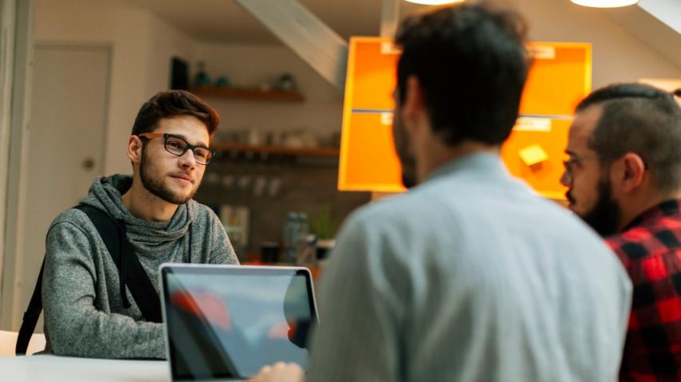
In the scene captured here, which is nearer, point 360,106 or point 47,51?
point 360,106

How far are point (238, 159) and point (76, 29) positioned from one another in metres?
1.77

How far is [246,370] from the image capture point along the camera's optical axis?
1.46 meters

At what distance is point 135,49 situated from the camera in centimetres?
625

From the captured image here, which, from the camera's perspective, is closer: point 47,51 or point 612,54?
point 612,54

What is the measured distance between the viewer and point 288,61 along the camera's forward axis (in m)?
7.19

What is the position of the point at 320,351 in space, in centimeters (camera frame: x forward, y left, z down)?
(82, 2, 16)

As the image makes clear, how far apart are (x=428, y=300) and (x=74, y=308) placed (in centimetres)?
122

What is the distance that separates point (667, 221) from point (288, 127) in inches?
228

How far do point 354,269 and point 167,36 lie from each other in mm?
6211

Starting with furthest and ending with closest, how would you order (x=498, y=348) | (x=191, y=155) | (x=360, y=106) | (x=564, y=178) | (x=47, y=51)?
(x=47, y=51)
(x=360, y=106)
(x=191, y=155)
(x=564, y=178)
(x=498, y=348)

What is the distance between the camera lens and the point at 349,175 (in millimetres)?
4008

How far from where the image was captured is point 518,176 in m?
3.90

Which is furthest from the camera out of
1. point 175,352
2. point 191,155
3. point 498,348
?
point 191,155

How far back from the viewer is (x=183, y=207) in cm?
218

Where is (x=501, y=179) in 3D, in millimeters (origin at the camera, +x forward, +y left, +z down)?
(884, -174, -12)

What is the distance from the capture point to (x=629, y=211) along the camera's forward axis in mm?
1590

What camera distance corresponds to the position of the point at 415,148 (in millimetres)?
923

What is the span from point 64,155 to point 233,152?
4.66ft

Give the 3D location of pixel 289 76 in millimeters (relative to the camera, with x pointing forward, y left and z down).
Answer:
(6996, 440, -982)

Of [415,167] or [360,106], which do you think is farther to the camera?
[360,106]

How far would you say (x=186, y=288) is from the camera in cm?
147

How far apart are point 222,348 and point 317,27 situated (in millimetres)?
2948
